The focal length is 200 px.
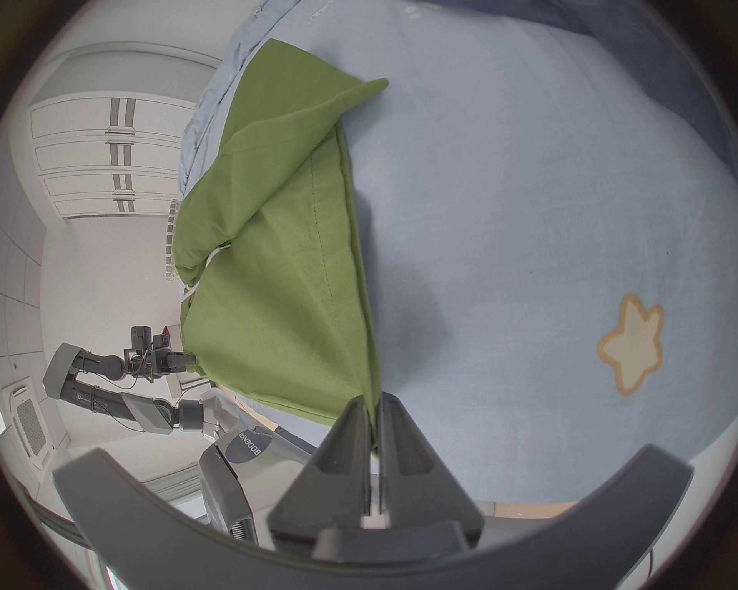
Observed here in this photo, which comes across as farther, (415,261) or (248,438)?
(248,438)

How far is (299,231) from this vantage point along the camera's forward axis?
0.11 metres

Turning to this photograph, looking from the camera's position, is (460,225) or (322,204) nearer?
(460,225)

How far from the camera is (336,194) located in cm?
10.2

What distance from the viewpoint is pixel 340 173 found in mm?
101

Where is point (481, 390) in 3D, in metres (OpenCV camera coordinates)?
(0.050, 0.041, 0.075)

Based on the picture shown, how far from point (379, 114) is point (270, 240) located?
0.11 meters

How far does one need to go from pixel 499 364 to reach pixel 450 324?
2.7cm

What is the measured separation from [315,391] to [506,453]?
0.388 feet

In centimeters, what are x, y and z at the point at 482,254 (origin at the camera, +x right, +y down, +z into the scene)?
(4.6, -1.6, 7.2)

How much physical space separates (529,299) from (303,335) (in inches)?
4.80

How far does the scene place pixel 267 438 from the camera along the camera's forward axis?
0.22 meters

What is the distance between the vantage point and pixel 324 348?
4.64 inches

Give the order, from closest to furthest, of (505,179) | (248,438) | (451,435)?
(505,179), (451,435), (248,438)

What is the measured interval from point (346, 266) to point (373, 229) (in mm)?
24

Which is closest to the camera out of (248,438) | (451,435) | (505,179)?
(505,179)

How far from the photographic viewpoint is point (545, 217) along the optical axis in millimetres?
56

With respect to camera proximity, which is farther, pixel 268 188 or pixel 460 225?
pixel 268 188

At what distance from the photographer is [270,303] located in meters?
0.14

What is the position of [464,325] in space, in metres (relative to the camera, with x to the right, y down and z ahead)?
(0.041, 0.013, 0.078)

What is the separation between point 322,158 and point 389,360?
122 mm

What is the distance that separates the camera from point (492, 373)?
72 mm

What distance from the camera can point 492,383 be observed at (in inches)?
2.82
